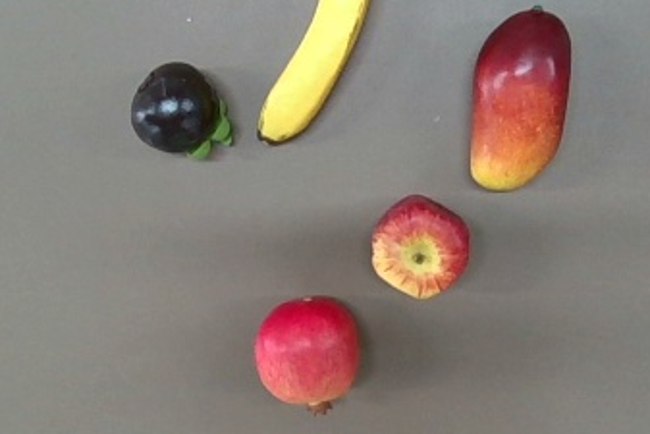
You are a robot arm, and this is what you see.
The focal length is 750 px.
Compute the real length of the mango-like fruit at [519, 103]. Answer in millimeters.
I'd say 116 mm.
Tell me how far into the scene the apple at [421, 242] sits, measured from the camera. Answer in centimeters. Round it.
I'd say 51 cm.
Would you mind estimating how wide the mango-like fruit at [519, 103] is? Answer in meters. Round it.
0.06 m or so.
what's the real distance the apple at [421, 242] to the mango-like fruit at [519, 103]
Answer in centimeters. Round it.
I'd say 11 cm.
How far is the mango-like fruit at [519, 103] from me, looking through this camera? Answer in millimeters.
Estimated at 481 mm.
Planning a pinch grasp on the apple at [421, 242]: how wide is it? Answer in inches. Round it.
My estimate is 3 in.
